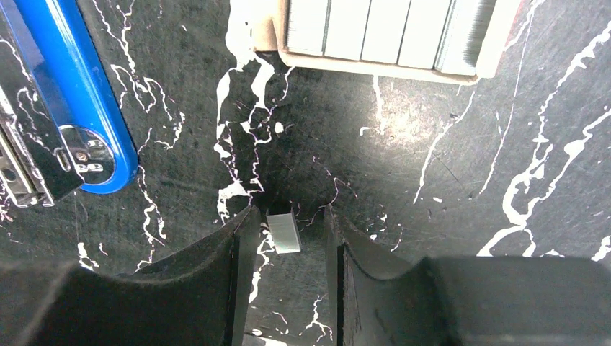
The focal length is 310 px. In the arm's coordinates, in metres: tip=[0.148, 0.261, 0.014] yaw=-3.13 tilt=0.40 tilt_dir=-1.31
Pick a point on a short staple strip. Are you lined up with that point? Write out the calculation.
Short staple strip: at (283, 232)
Spot straight below the gripper: (289, 213)
Error right in the picture ≈ -0.003 m
Error up in the picture ≈ -0.009 m
Picture right, in the arm's axes = (cos(yaw), sin(yaw)) = (cos(-3.13), sin(-3.13)) = (-1.000, -0.012)
Picture up, in the arm's axes = (-sin(yaw), cos(yaw)) = (0.012, -1.000)
Move = error right * picture right + error up * picture up = -0.003 * (-1.000, -0.012) + (-0.009) * (0.012, -1.000) = (0.003, 0.009) m
Target = tip + move = (0.148, 0.261) + (0.003, 0.009) = (0.151, 0.270) m
Distance to move = sqrt(0.003^2 + 0.009^2) = 0.009 m
Lined up (within 0.02 m)? 0.009 < 0.02, so yes
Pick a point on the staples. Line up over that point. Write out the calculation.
Staples: at (382, 29)
Spot straight below the gripper: (289, 213)
Error right in the picture ≈ 0.034 m
Error up in the picture ≈ 0.081 m
Picture right, in the arm's axes = (cos(yaw), sin(yaw)) = (cos(-3.13), sin(-3.13)) = (-1.000, -0.012)
Picture up, in the arm's axes = (-sin(yaw), cos(yaw)) = (0.012, -1.000)
Move = error right * picture right + error up * picture up = 0.034 * (-1.000, -0.012) + 0.081 * (0.012, -1.000) = (-0.033, -0.081) m
Target = tip + move = (0.148, 0.261) + (-0.033, -0.081) = (0.115, 0.180) m
Distance to move = sqrt((-0.033)^2 + (-0.081)^2) = 0.087 m
Already lined up (within 0.02 m)? 0.087 >= 0.02, so no
